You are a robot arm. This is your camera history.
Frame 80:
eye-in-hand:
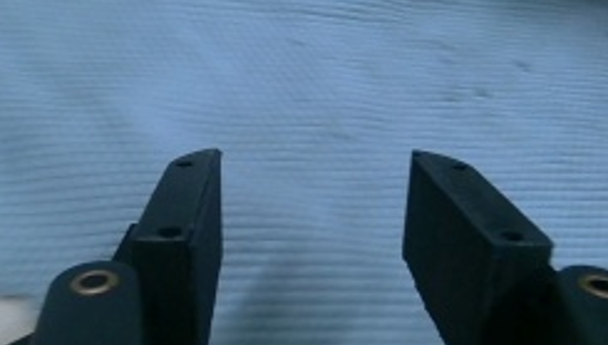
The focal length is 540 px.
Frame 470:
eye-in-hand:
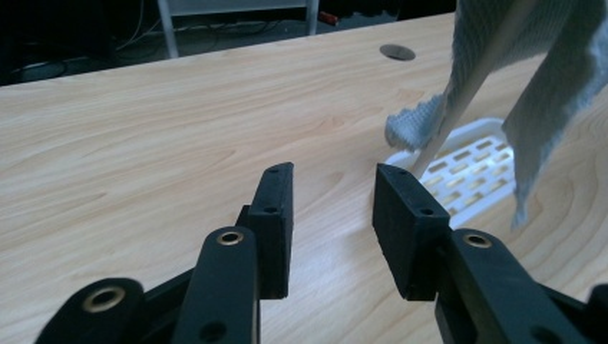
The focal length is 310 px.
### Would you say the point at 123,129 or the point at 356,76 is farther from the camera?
the point at 356,76

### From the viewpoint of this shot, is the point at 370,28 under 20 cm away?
no

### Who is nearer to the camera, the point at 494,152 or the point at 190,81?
the point at 494,152

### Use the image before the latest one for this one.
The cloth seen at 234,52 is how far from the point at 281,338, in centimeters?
around 9.1 cm

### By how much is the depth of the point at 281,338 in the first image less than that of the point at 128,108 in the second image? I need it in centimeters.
16.2 cm

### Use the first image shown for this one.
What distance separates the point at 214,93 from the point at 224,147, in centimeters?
around 2.0 cm

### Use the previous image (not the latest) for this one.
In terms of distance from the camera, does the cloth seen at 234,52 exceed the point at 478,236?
yes

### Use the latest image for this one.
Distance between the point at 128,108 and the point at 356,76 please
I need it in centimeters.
around 24.4 cm

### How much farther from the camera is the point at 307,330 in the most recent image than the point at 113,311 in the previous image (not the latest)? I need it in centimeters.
10.9 cm

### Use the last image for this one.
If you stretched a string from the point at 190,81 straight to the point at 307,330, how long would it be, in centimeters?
around 27.1 cm

